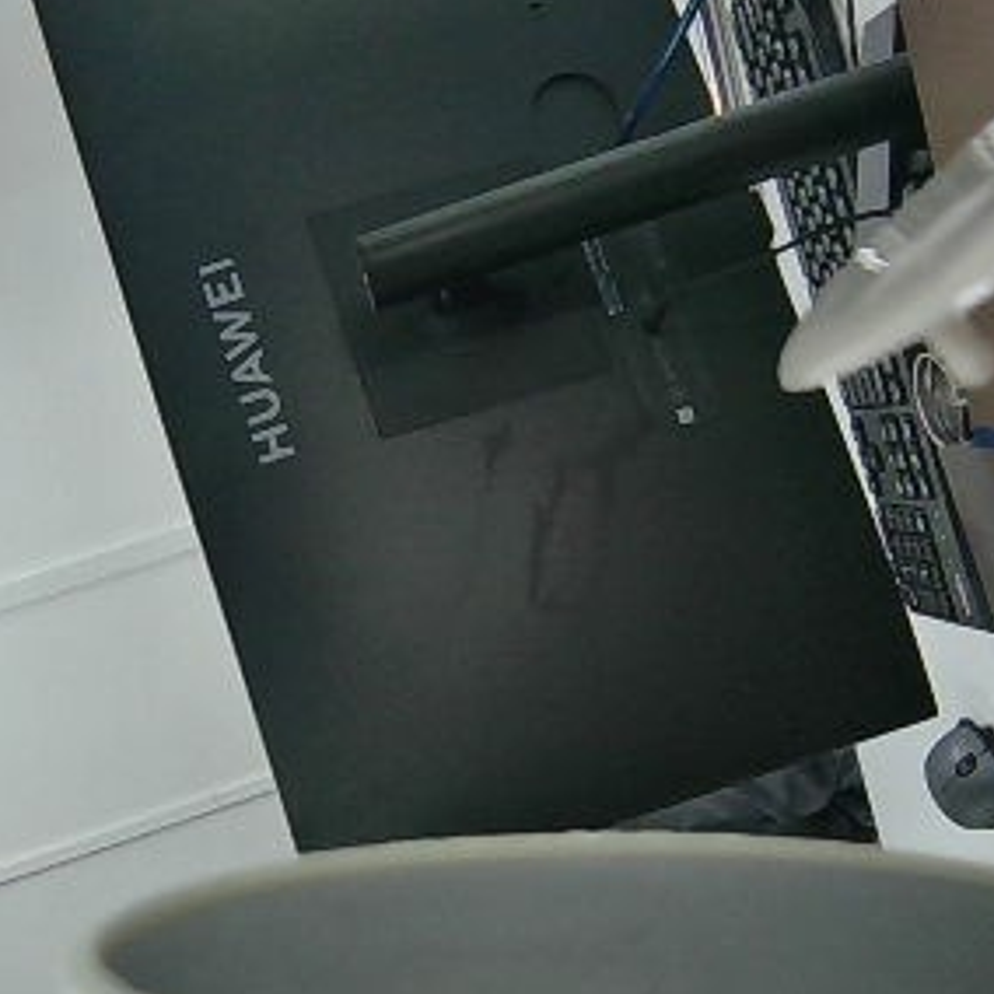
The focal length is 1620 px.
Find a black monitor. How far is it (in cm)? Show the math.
Position in the image: (551, 572)
Endpoints: (167, 423), (767, 233)
Apparent size = √((767 - 167)² + (423 - 233)²) = 629 px
Physical size ≈ 31.4 cm
Distance from the camera = focal length × physical size / apparent size = 1620 × 31.4 / 629 = 80.9 cm
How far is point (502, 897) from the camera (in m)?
0.164
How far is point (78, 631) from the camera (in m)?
2.577
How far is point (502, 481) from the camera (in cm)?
78.1
